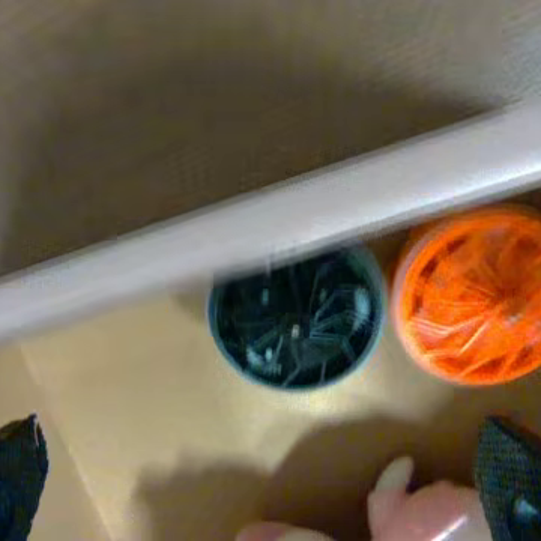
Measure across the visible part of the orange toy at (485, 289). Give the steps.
True size ≈ 5.1 cm
Opposite edges: (466, 213), (508, 381)
Size in pixels = √((508 − 466)² + (381 − 213)²) = 173 px
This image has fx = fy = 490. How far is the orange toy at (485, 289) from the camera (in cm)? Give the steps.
Distance = focal length × true size / size in pixels = 490 × 5.1 / 173 = 14.4 cm
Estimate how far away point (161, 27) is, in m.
0.147
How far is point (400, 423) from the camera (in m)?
0.171
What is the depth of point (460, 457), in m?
0.172
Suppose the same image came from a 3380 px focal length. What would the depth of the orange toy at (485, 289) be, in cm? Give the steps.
Distance = focal length × true size / size in pixels = 3380 × 5.1 / 173 = 99.6 cm
